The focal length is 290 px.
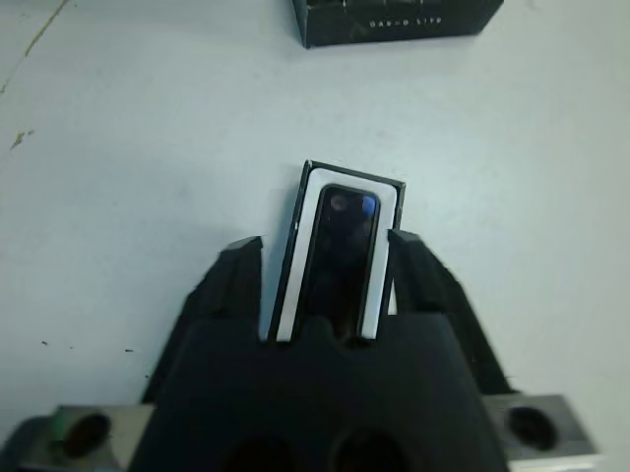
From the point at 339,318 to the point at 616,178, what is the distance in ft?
0.696

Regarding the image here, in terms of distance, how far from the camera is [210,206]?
149 millimetres

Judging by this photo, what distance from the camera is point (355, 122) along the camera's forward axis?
167 millimetres

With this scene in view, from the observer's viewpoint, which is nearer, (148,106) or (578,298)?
(148,106)

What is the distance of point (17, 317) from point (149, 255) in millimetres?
63

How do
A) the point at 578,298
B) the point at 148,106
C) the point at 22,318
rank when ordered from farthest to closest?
the point at 578,298, the point at 148,106, the point at 22,318

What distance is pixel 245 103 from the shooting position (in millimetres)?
159

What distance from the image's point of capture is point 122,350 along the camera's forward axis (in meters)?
0.134

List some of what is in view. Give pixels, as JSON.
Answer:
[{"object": "box", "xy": [383, 248]}]

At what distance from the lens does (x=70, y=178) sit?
14.0cm

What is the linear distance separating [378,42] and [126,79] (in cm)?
14.3

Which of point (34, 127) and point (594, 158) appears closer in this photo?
point (34, 127)

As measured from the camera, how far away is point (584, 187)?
0.604 feet

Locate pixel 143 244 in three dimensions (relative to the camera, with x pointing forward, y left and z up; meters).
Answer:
(0.141, 0.088, 0.004)

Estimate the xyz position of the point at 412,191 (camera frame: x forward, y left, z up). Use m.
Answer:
(0.166, -0.050, 0.035)

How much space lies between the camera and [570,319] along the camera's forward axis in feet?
0.558

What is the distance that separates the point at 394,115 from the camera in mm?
171

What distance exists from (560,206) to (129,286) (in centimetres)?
24.6
